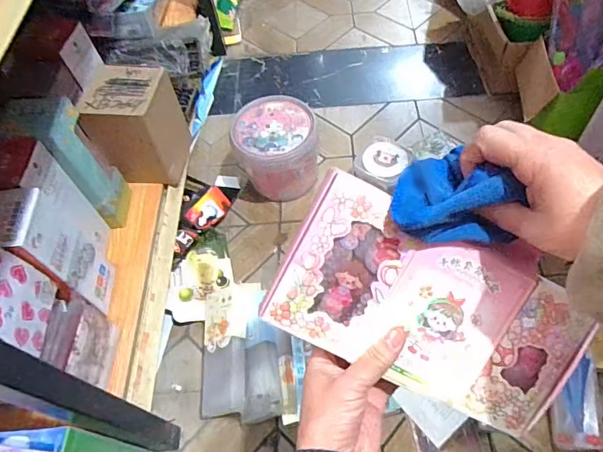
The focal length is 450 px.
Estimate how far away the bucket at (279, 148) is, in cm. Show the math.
Endpoints: (275, 95), (275, 202)
Actual size ≈ 20.1 cm
Apparent size = 202 − 95 = 107 px
Depth = focal length × actual size ÷ apparent size = 450 × 20.1 ÷ 107 = 84.5 cm
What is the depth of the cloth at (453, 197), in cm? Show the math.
Endpoints: (391, 201), (527, 201)
Actual size ≈ 9.9 cm
Apparent size = 527 − 391 = 136 px
Depth = focal length × actual size ÷ apparent size = 450 × 9.9 ÷ 136 = 32.8 cm
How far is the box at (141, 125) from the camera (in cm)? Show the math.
Endpoints: (134, 66), (134, 183)
Actual size ≈ 18.4 cm
Apparent size = 183 − 66 = 117 px
Depth = focal length × actual size ÷ apparent size = 450 × 18.4 ÷ 117 = 70.8 cm
